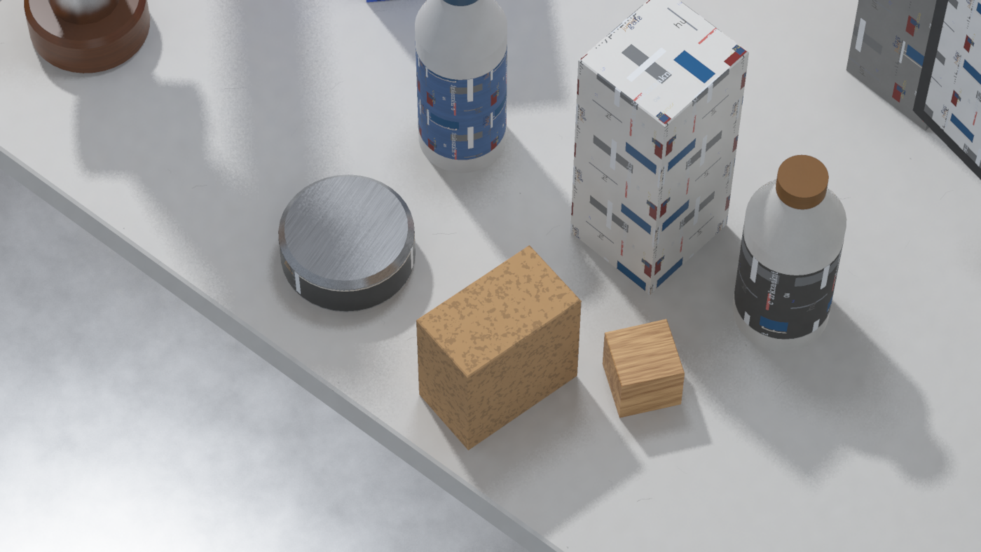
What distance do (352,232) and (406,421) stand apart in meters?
0.125

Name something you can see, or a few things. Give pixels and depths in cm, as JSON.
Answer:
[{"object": "box", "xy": [656, 140], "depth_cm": 171.1}, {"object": "bottle", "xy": [789, 257], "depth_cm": 174.1}]

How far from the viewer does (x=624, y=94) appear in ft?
5.591

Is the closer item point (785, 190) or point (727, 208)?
point (785, 190)

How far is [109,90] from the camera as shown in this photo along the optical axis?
1934mm

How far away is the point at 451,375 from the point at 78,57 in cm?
36.6

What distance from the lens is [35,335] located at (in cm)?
282.1

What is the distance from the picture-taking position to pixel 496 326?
1.735 meters

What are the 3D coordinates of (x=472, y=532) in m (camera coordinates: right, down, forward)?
(-0.016, 0.235, 2.713)

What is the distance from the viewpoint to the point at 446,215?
188.4cm

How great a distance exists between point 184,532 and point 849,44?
997 millimetres

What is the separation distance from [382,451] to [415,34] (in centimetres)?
99.8

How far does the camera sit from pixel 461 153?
1.881 meters

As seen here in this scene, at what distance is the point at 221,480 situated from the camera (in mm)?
2740

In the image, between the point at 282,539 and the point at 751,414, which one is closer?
the point at 751,414

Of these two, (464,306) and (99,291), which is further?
(99,291)

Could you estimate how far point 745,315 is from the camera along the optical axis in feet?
5.967

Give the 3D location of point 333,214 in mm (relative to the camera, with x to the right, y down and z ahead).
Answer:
(-98, -38, 1842)
